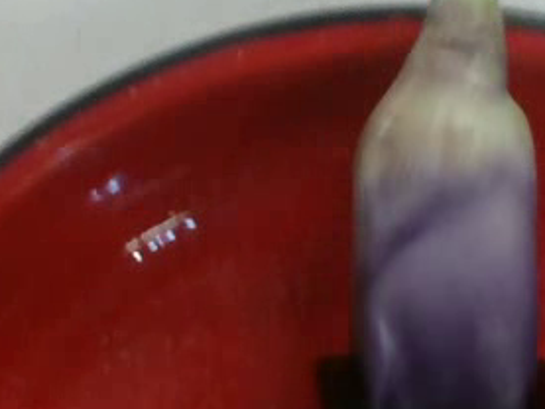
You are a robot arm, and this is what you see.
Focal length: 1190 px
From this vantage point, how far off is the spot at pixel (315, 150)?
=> 24.3 centimeters
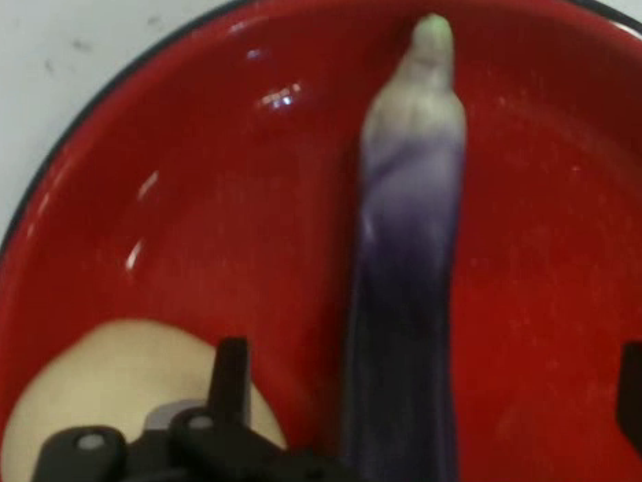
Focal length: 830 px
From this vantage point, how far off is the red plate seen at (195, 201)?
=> 27.3 centimeters
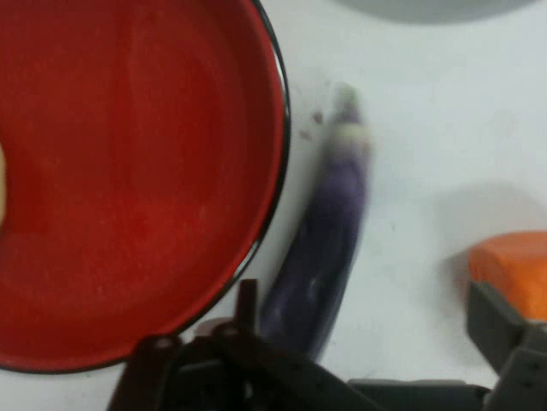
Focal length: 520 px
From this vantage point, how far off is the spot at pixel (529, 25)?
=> 27.5 centimeters
